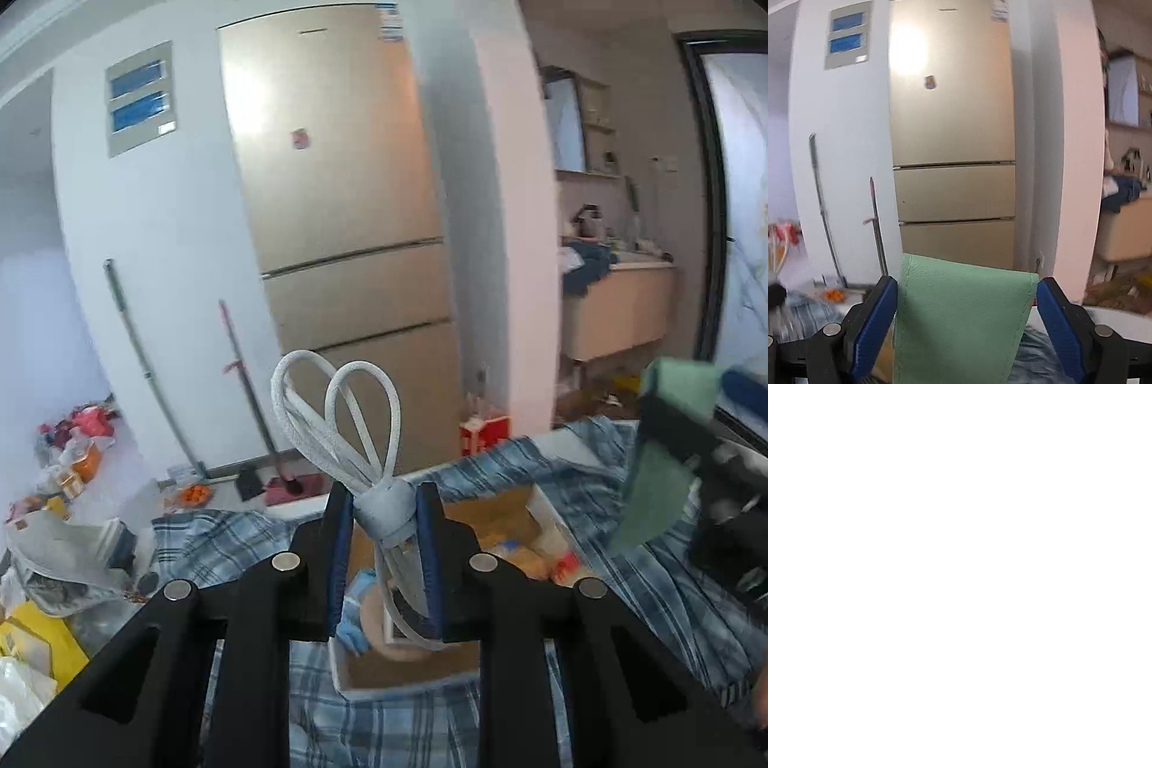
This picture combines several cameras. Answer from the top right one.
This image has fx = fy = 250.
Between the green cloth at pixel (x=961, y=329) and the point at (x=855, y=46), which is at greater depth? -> The point at (x=855, y=46).
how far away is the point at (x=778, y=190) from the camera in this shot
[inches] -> Approximately 106.4 in.
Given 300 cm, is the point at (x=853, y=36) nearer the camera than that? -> Yes.
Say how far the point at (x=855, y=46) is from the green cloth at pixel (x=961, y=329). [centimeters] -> Approximately 180.0 cm.
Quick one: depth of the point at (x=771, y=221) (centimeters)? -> Approximately 254.8 cm.
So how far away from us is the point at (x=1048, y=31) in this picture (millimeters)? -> Approximately 1104 mm.
